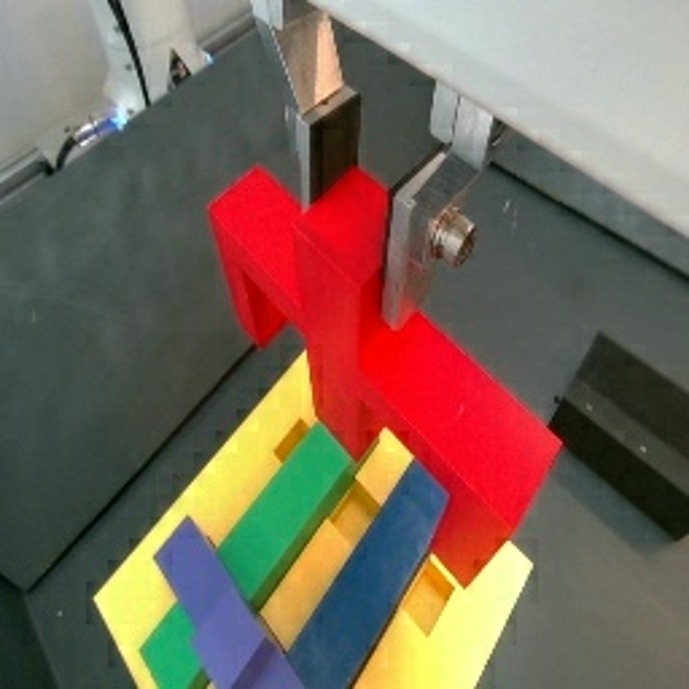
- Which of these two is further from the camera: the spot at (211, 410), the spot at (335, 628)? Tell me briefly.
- The spot at (211, 410) sits farther back.
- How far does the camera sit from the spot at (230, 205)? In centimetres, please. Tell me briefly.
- Maybe 19.4 cm.
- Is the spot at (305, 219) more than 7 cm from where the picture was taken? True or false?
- True
